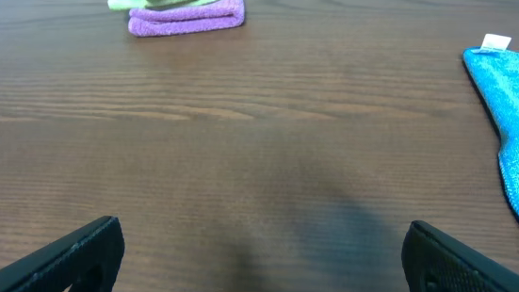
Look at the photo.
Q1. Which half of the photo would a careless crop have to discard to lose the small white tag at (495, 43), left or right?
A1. right

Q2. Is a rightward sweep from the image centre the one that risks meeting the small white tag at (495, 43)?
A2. yes

